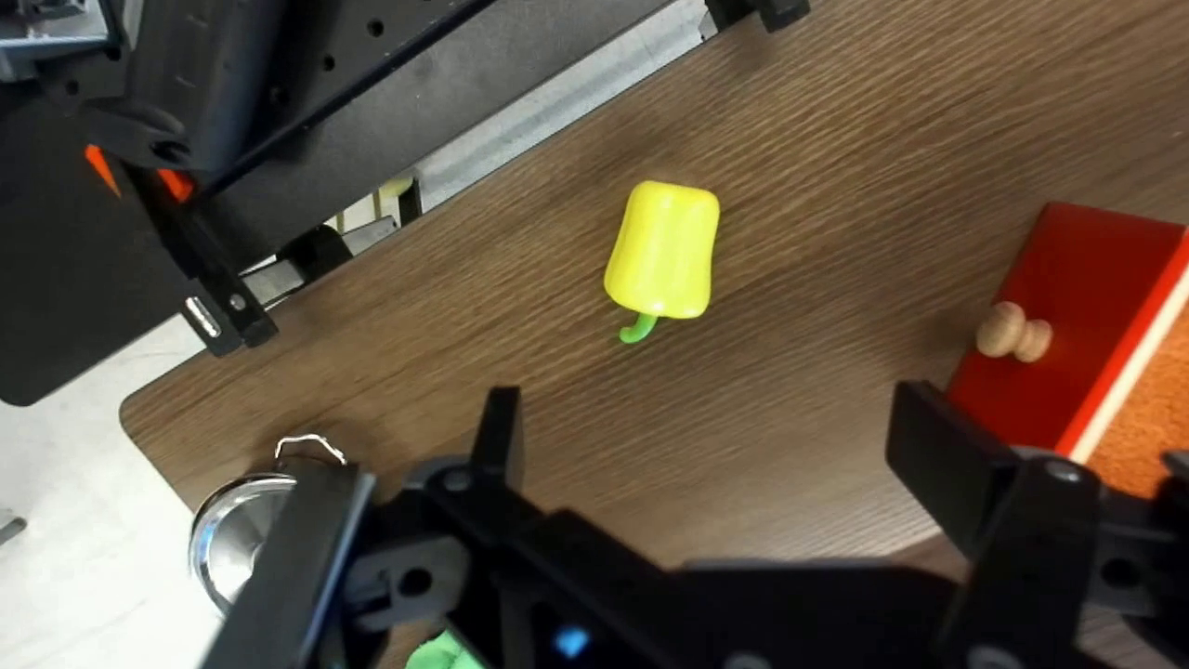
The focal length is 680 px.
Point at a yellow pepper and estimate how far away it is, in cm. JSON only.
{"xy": [662, 252], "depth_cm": 30.2}
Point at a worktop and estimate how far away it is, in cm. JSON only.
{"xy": [733, 445], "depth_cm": 36.1}
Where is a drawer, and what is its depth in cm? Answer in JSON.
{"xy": [1095, 279], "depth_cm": 26.3}
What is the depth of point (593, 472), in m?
0.371
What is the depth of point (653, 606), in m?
0.079
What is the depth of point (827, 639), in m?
0.084
